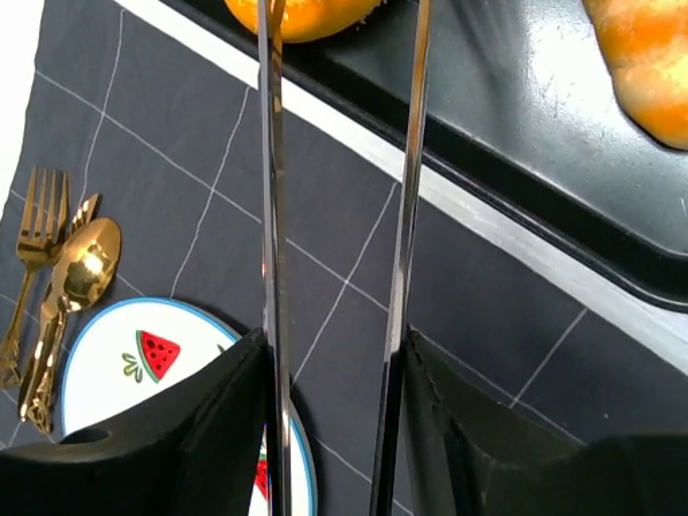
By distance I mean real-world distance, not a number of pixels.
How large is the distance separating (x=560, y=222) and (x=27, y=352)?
1.287ft

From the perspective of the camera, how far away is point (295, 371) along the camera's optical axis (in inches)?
11.36

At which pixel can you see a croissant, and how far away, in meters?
(681,46), 0.163 meters

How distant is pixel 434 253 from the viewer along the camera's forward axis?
24.1 centimetres

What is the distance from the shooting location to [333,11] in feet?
0.721

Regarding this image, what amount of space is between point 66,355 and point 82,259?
80mm

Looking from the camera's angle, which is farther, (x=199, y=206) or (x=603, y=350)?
(x=199, y=206)

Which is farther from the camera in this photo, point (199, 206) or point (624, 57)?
point (199, 206)

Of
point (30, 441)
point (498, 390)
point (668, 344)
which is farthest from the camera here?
point (30, 441)

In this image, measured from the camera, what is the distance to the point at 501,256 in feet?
0.744

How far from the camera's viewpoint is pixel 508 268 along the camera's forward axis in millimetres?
226

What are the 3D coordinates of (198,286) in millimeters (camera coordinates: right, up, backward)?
(-86, -17, -314)

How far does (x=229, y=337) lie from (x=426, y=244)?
122 mm

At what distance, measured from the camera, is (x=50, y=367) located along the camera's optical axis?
0.390 meters

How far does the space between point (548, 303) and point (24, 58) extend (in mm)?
368

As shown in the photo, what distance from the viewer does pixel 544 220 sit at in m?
0.199

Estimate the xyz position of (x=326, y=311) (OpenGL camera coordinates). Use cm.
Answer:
(-0.9, -2.8, -27.4)

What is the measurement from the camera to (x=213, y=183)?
0.299m
